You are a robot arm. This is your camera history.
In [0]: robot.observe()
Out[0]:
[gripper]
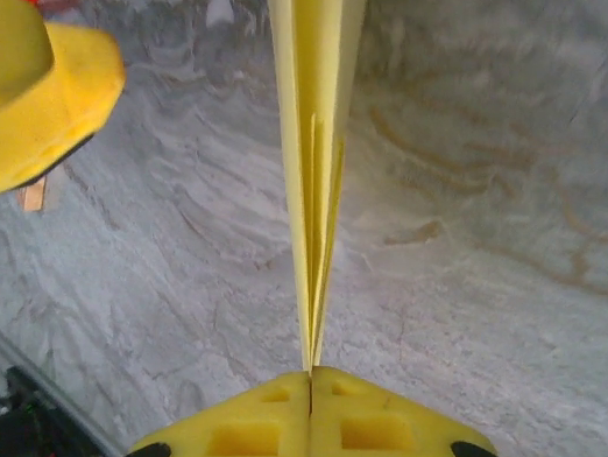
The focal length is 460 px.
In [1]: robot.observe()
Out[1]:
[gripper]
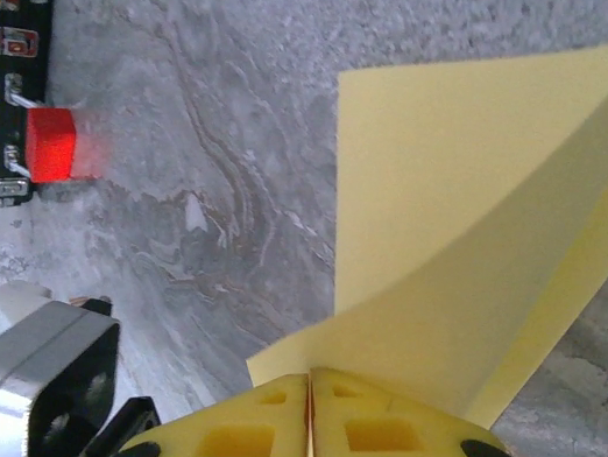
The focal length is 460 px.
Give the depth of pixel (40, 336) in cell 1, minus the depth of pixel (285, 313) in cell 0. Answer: -3.3 inches
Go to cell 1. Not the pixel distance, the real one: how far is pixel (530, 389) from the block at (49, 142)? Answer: 14.9 inches
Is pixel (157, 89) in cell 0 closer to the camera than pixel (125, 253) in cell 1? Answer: yep
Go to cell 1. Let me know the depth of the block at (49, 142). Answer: 14.2 inches
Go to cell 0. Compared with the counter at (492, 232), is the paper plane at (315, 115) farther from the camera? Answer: nope
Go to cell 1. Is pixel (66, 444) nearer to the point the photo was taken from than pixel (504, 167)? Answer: nope
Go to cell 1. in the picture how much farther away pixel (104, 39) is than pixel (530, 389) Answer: 7.4 inches
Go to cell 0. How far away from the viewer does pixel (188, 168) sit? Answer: 9.9 inches
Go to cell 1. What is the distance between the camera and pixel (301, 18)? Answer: 5.4 inches
